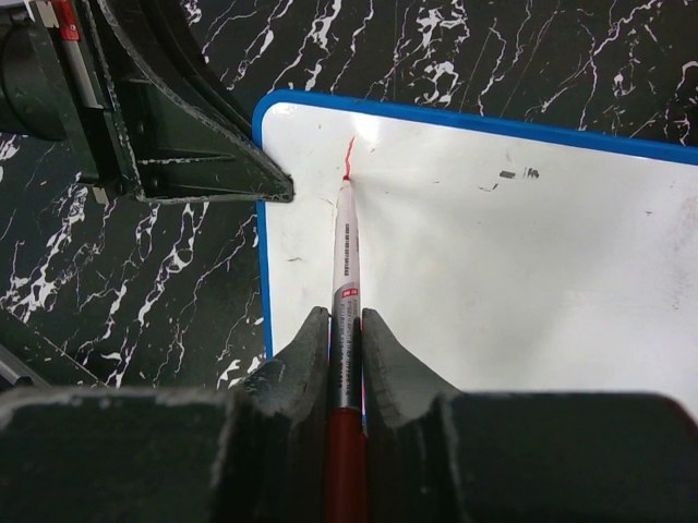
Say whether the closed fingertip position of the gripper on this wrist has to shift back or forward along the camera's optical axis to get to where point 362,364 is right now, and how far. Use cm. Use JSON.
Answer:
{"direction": "back", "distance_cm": 3.3}

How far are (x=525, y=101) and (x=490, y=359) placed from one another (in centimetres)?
22.0

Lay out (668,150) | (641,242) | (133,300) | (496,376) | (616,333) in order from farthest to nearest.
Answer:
(133,300) > (496,376) > (616,333) > (641,242) > (668,150)

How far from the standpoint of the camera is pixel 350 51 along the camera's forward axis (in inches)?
15.58

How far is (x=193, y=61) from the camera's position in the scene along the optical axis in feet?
0.714

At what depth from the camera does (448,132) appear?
0.609 feet

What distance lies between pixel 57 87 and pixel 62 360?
0.315 m

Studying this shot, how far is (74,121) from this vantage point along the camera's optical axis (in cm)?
19.6

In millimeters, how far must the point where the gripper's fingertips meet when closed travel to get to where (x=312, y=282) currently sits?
117

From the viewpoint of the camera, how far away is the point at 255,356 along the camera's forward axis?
0.354 metres

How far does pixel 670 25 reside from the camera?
0.325 metres

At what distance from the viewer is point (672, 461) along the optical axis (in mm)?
31

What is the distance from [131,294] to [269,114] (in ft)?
0.880

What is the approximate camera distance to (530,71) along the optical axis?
346 millimetres

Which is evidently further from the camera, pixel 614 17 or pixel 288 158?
pixel 614 17

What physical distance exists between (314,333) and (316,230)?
0.442 ft

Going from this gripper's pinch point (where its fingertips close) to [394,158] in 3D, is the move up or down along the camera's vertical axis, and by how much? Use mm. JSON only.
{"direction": "up", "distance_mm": 70}

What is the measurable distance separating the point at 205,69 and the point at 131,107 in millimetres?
45

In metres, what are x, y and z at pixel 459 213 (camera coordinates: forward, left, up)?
(0.205, -0.051, 0.025)

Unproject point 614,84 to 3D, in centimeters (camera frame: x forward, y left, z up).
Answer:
(32.6, -20.2, 14.1)

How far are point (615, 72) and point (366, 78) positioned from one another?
201 mm

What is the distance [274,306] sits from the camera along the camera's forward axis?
286mm

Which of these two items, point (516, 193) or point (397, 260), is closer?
point (516, 193)

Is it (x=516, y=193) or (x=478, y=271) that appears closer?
(x=516, y=193)

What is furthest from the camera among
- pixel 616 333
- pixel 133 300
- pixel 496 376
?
pixel 133 300

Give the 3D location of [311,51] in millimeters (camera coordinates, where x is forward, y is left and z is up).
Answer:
(407, 40, 206)

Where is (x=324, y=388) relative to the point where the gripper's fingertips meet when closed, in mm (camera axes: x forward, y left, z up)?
(-55, 5, -8)
